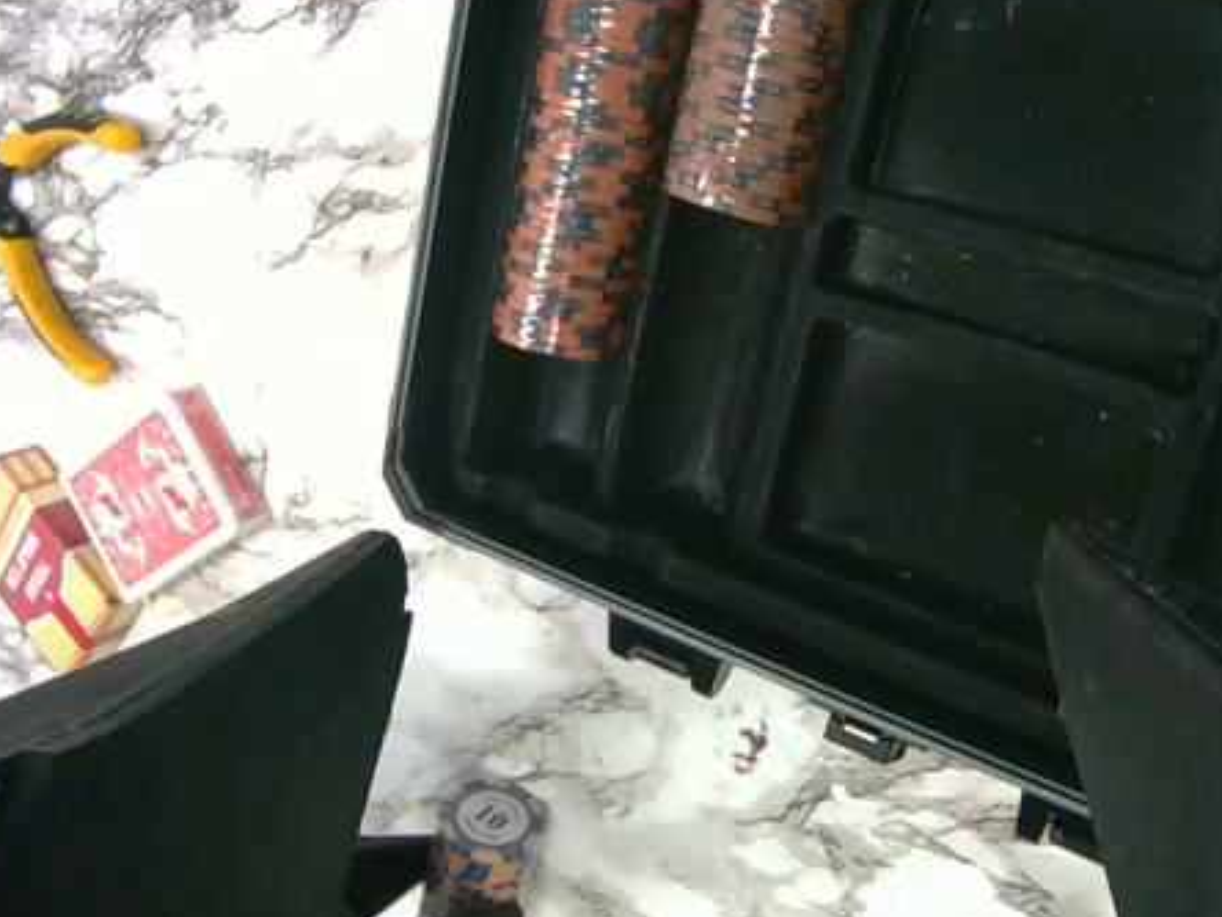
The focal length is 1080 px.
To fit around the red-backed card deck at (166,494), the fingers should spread 6 cm.
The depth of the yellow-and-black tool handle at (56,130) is 42 cm.
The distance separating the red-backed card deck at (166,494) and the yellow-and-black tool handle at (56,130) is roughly 15 cm.
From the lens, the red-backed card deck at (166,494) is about 44 cm away.
